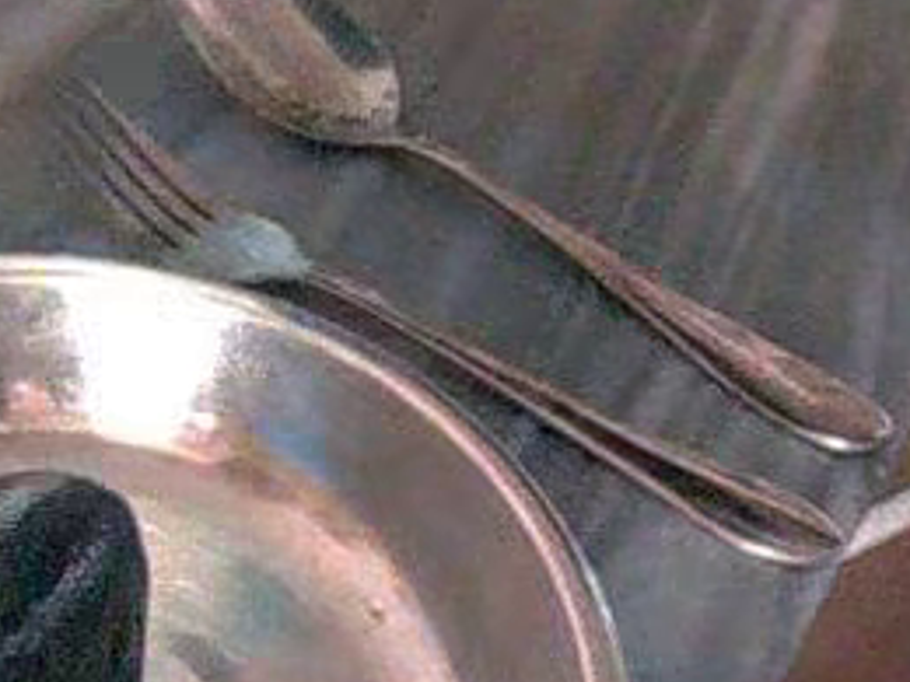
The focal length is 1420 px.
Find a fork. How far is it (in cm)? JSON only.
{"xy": [218, 243], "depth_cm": 27.5}
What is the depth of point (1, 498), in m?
0.091
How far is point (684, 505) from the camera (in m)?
0.255
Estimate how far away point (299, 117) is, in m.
0.303
